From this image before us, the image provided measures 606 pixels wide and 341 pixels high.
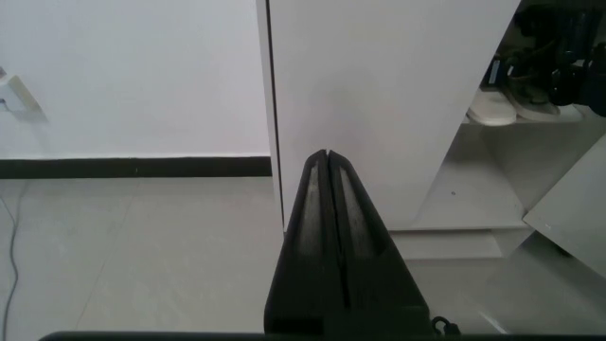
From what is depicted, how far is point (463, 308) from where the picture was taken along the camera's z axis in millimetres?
574

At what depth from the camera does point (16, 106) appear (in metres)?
0.594

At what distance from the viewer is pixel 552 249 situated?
0.648 m

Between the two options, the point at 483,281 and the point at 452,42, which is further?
the point at 483,281

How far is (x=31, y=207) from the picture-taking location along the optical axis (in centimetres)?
70.5

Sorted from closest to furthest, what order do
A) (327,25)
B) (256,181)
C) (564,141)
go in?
(327,25) < (564,141) < (256,181)

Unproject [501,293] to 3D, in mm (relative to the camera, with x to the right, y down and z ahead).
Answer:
(395, 231, 591)

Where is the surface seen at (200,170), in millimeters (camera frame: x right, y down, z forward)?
(-235, -9, 734)

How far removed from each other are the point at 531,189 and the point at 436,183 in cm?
15.4

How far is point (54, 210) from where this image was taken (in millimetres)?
699

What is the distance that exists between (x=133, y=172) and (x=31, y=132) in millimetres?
215

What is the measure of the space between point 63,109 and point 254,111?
386mm

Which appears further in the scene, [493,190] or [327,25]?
[493,190]

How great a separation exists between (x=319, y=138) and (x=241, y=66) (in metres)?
0.278

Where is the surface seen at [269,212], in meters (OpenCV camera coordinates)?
(-0.067, 0.085, 0.697)

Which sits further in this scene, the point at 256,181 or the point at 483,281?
the point at 256,181

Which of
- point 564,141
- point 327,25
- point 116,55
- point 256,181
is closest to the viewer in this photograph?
point 327,25

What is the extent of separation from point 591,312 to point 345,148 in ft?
1.973

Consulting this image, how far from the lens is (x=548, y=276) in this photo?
61.2 centimetres

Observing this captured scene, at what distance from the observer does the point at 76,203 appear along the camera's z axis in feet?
2.330

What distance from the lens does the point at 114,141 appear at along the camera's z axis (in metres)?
0.682

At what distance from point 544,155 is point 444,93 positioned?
29.8 centimetres

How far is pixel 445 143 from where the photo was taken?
1.256 ft
